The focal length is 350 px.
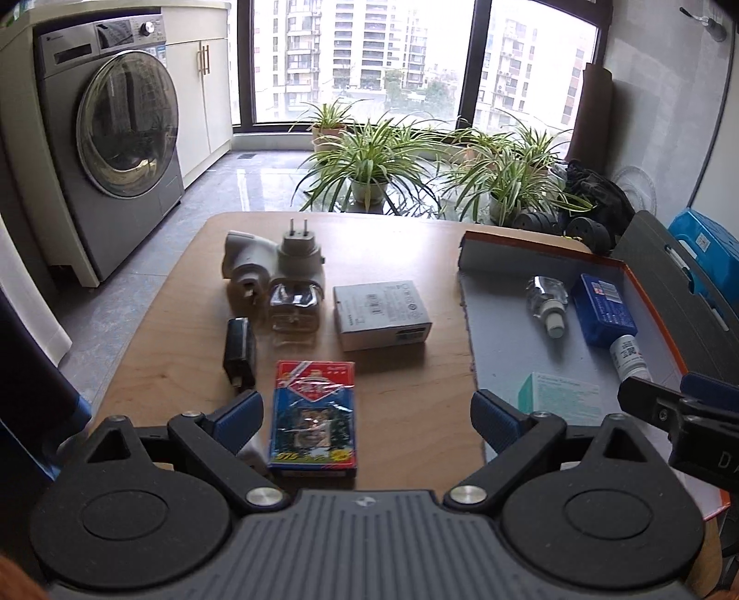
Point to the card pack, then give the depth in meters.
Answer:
(314, 418), 0.224 meters

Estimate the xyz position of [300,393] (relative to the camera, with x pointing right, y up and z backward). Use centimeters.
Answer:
(-4.8, -5.5, -23.7)

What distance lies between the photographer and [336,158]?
1221mm

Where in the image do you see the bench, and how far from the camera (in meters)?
(407, 240), 0.417 meters

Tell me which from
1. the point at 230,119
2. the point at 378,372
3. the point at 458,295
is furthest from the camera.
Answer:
the point at 230,119

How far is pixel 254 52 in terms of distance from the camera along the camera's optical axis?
1.36m

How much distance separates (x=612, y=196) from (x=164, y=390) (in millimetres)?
1466

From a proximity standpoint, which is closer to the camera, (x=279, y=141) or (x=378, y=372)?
(x=378, y=372)

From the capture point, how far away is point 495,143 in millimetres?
1362

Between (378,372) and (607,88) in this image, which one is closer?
(378,372)

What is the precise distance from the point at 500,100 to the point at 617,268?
160.9 cm

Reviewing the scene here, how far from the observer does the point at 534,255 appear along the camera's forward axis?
35.6 cm

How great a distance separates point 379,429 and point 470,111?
1.82m

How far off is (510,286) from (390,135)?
1018 mm

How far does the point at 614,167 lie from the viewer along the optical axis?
124.0 centimetres

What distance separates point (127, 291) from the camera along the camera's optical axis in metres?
0.85

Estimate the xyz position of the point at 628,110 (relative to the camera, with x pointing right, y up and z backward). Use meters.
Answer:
(1.235, 0.977, -1.055)

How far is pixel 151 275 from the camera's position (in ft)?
2.97

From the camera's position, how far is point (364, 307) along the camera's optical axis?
0.29 m
